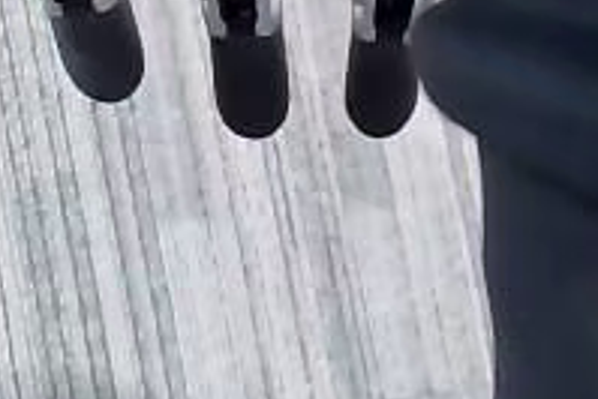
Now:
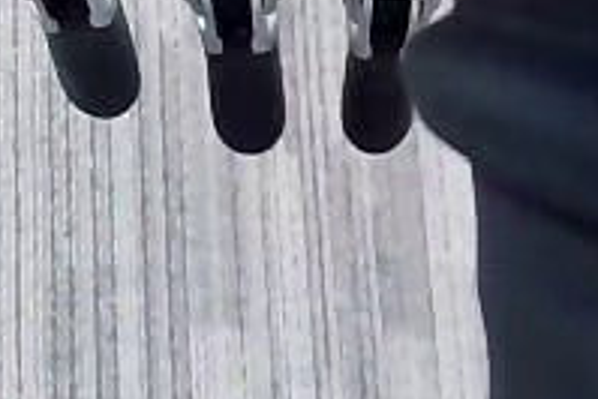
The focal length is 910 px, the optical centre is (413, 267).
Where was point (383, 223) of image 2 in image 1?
[334, 104]
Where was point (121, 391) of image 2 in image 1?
[101, 293]
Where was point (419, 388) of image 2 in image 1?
[387, 259]
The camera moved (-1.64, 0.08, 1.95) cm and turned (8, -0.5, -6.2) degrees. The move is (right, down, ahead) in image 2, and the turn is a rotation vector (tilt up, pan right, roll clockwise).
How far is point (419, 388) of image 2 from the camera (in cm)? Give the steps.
In image 1: (387, 259)
Lens distortion: small
Without the rotation = (387, 259) rotated by (-8, 0.5, 6.2) degrees = (389, 384)
Shift in x = 389 − 419 = -30 px
Pixels from centre = 389 − 413 = -24 px
Depth = (focal length × move right − pixels from centre × move ahead) / shift = (910 × (-1.64) − (-24) × 1.95) / (-30) = (-1492.4 − (-46.8)) / (-30) = -1445.6 / (-30) = 48.2 cm
